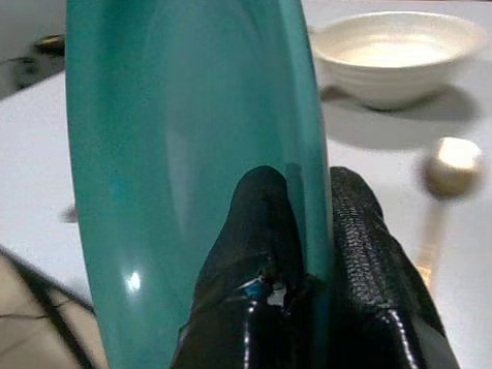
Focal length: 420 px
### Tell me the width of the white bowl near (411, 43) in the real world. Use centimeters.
11.8

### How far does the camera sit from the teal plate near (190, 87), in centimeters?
14.7

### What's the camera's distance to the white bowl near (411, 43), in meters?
0.419

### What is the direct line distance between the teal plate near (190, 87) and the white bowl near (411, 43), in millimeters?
332

